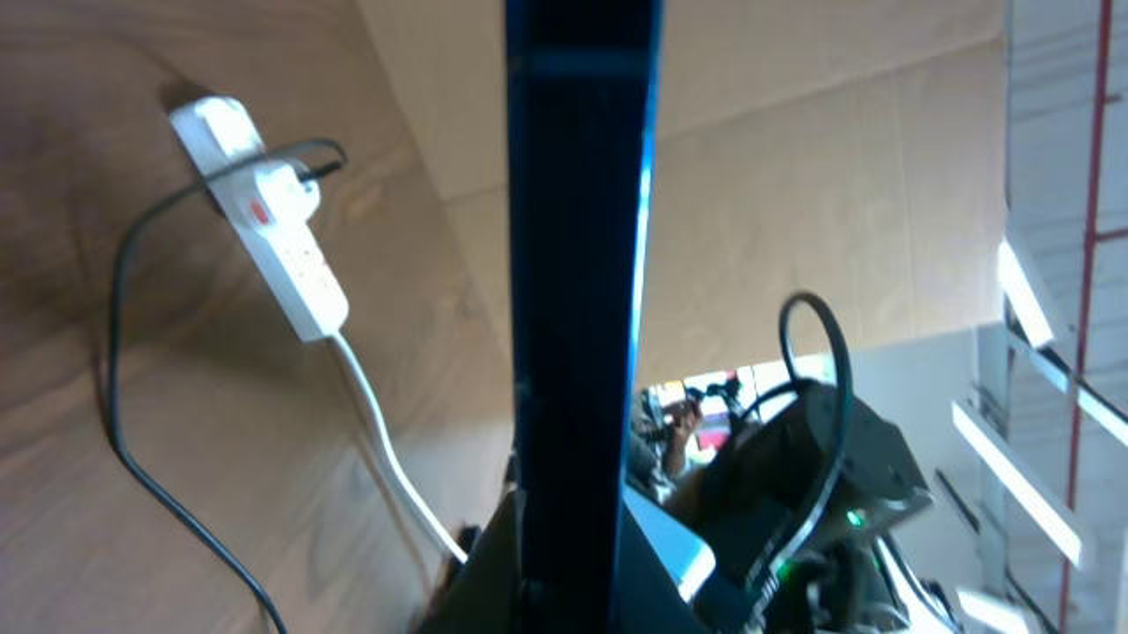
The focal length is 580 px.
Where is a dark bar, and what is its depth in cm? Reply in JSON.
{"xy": [582, 43], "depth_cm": 4.2}
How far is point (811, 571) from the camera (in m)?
0.278
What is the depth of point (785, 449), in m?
0.233
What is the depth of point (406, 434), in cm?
64.0
